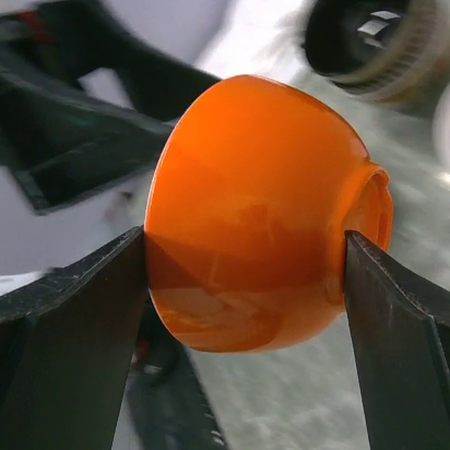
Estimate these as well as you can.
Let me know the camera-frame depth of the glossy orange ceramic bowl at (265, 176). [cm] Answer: 13.6cm.
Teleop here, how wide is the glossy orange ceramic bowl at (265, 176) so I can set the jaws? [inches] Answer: 2.8in.
